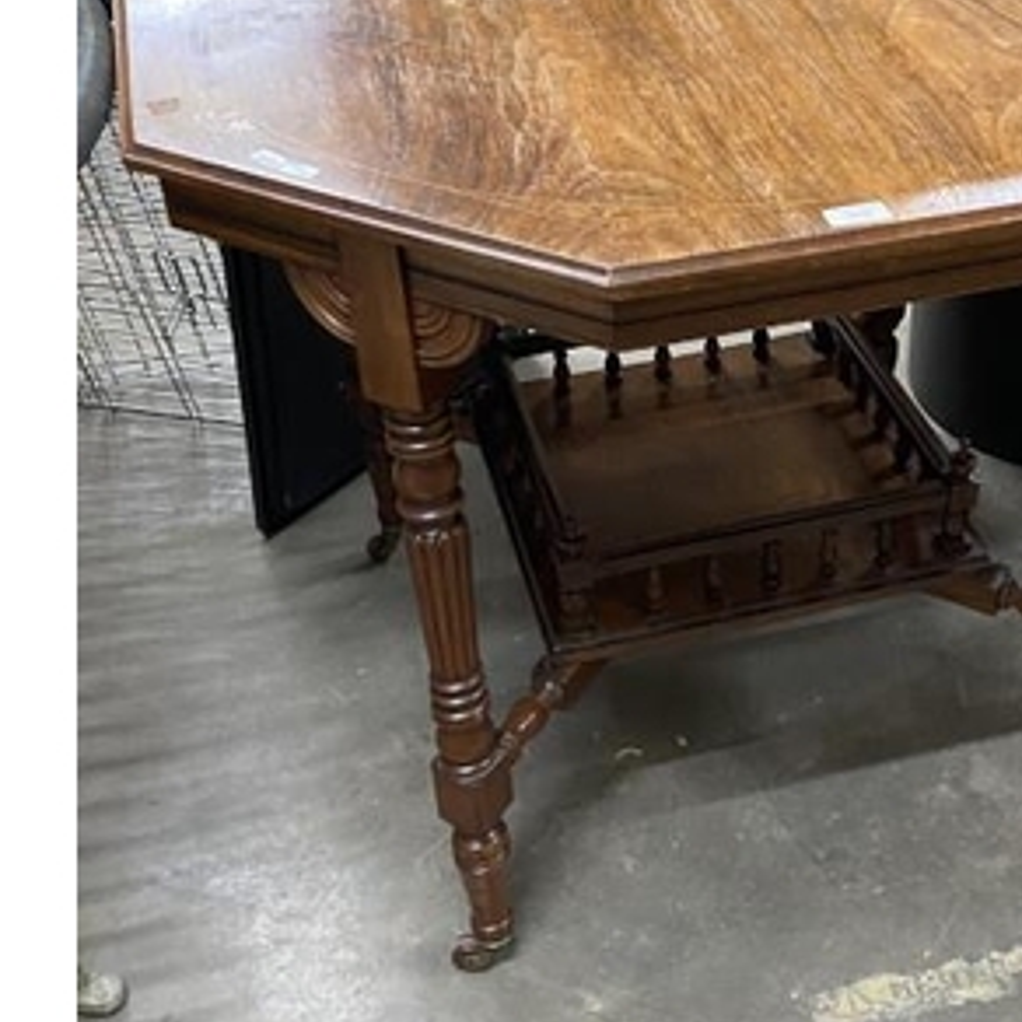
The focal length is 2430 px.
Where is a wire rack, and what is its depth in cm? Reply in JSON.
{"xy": [120, 208], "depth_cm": 282.0}
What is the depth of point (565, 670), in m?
2.112
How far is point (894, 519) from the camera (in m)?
2.242
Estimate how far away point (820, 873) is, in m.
2.209
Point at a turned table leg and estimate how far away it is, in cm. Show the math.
Location: (435, 547)
Edge pixels: (372, 239), (498, 953)
Size in pixels = √((498 − 372)² + (953 − 239)²) = 725 px
Actual size ≈ 56.5 cm
Depth = focal length × actual size ÷ size in pixels = 2430 × 56.5 ÷ 725 = 189.4 cm
